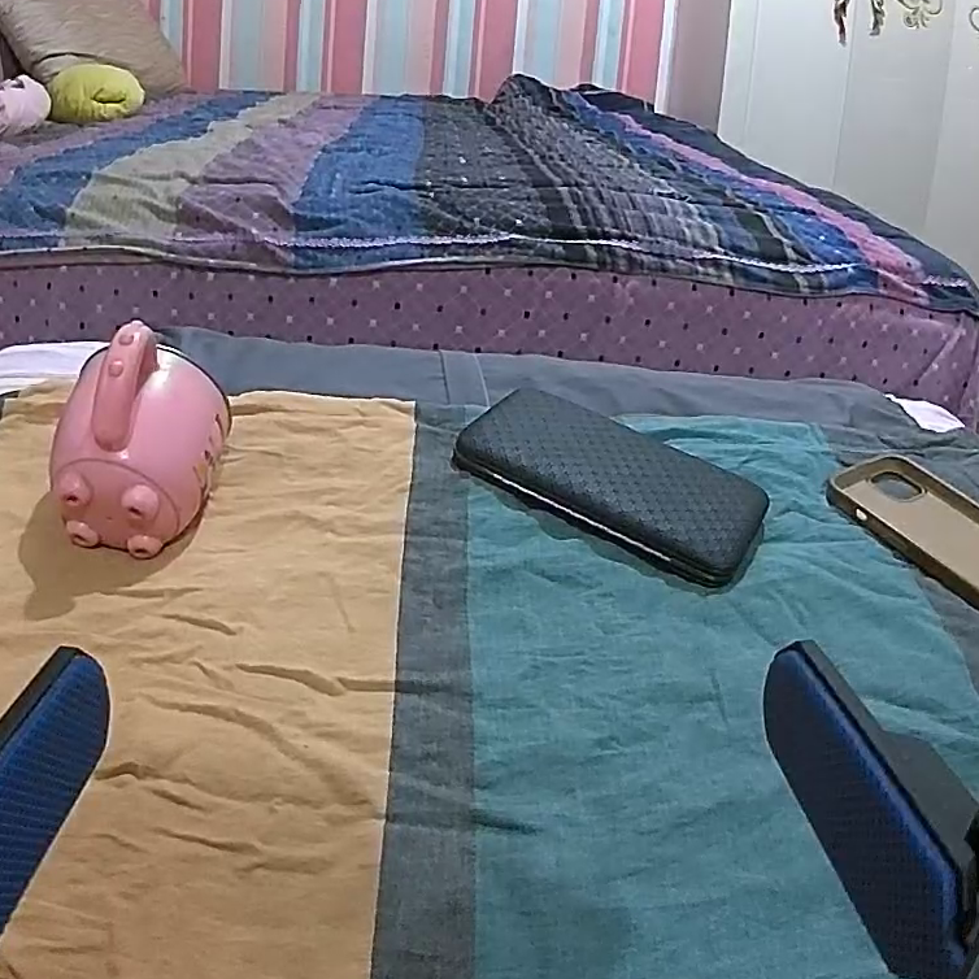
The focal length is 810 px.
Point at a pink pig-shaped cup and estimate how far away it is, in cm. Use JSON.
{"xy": [139, 449], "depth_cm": 31.0}
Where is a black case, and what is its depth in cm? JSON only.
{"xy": [612, 484], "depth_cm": 37.9}
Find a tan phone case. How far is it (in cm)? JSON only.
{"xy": [947, 540], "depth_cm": 36.4}
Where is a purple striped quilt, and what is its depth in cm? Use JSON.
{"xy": [405, 203], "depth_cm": 96.0}
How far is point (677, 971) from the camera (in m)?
0.178
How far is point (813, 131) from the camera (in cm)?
208.3
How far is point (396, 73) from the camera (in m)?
2.622
